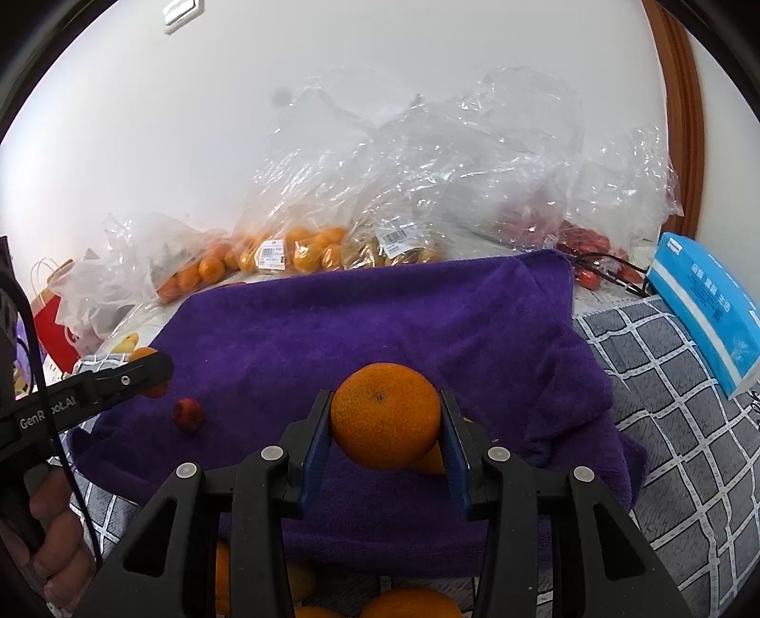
Q: Please compute the straight-line distance between the bigger orange at column 384, row 419 and the bag at column 584, row 247. Tell me briefly.
A: The bigger orange and the bag are 28.2 centimetres apart.
Q: Set the gripper width for the bigger orange: how wide is it? Answer in a sentence.
A: The span of the bigger orange from edge to edge is 3.8 centimetres.
Q: Which has the larger depth value, the red fruit or the bag? Answer in a sentence.
A: Out of the red fruit and the bag, the one further from the camera is the bag.
